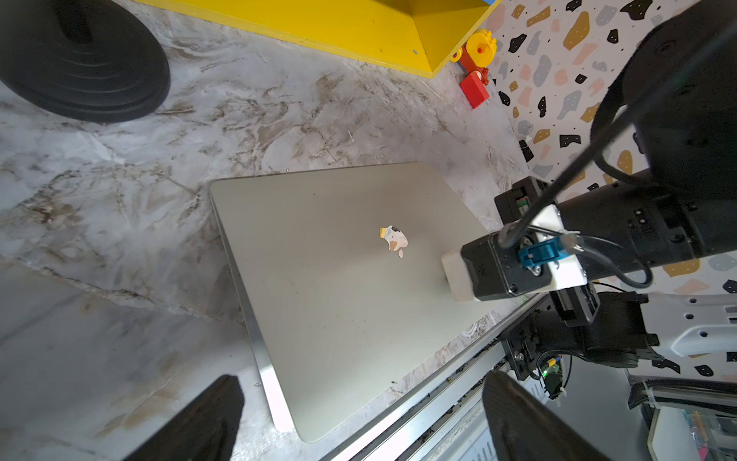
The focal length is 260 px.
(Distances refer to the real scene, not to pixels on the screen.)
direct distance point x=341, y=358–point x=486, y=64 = 61.2 centimeters
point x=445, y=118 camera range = 47.4 centimeters
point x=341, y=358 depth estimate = 17.0 centimeters
